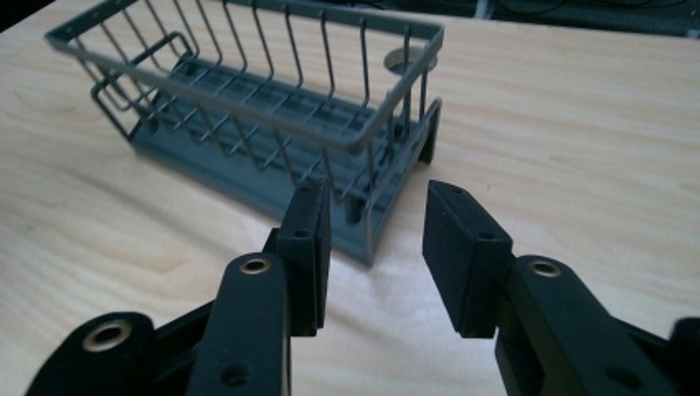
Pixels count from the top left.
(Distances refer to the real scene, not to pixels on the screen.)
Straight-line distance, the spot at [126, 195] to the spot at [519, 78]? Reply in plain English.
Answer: The spot at [126, 195] and the spot at [519, 78] are 33.0 centimeters apart.
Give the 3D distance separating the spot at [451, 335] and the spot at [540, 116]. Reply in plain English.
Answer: Straight-line distance, the spot at [451, 335] to the spot at [540, 116]: 18.4 centimeters.
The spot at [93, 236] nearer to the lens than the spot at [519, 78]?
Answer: Yes
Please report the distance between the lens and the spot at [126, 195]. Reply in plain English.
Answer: The estimated depth of the spot at [126, 195] from the camera is 27.3 centimeters.
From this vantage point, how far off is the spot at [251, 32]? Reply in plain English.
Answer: From the viewpoint of this photo, the spot at [251, 32] is 40.2 centimeters away.
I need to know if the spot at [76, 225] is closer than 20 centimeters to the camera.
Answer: No
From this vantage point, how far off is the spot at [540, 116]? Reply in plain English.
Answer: The photo places the spot at [540, 116] at a depth of 27.1 centimeters.
